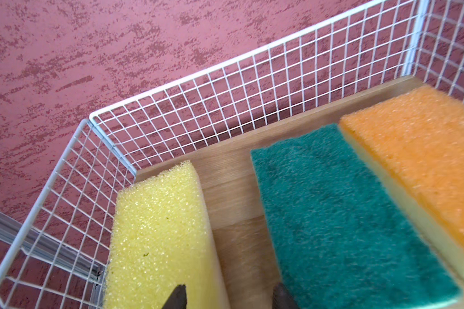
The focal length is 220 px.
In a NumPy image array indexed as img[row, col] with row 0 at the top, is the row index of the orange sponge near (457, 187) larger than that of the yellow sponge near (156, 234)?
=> no
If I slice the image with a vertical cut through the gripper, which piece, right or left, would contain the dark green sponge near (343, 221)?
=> right
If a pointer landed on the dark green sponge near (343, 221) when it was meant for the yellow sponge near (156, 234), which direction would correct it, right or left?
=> left
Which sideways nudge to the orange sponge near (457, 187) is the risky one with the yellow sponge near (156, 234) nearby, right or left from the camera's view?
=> left
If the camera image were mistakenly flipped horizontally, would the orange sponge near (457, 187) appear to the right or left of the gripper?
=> left
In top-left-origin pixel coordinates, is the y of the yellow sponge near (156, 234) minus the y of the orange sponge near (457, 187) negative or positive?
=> positive
